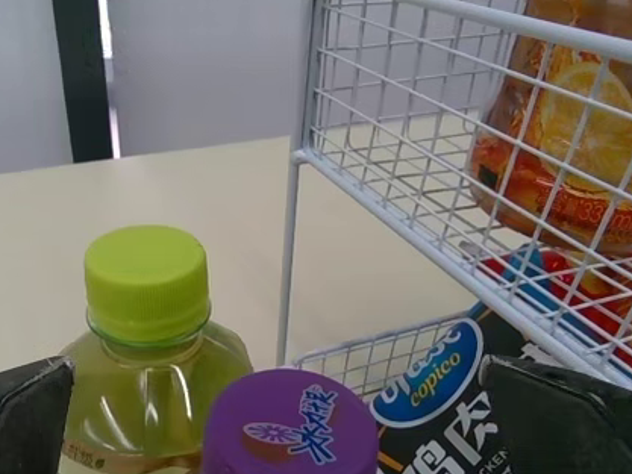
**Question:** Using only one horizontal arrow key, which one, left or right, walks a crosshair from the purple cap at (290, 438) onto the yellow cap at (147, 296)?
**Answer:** left

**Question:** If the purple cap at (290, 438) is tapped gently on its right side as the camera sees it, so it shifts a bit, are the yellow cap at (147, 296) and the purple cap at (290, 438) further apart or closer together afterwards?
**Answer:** closer together

